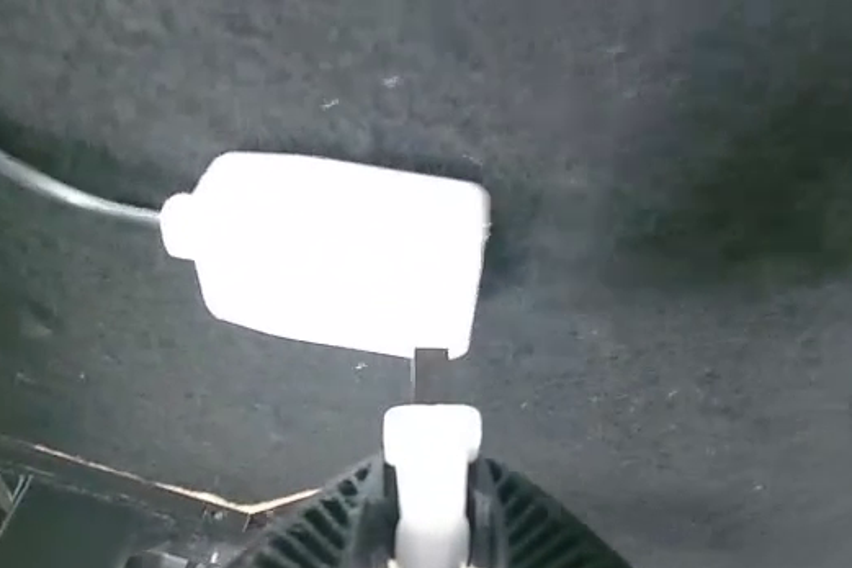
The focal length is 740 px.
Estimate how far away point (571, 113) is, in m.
0.121
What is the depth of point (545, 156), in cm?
12.7
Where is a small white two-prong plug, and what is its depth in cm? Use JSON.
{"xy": [430, 439], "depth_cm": 12.0}
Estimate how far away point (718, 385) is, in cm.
16.7
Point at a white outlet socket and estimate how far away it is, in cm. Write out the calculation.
Location: (339, 252)
Edge pixels: (204, 304), (229, 152)
Size in the image = √((229 - 204)² + (304 - 152)²) = 154 px
Actual size ≈ 2.8 cm
Distance from the camera = focal length · actual size / size in the image = 740 · 2.8 / 154 = 13.5 cm
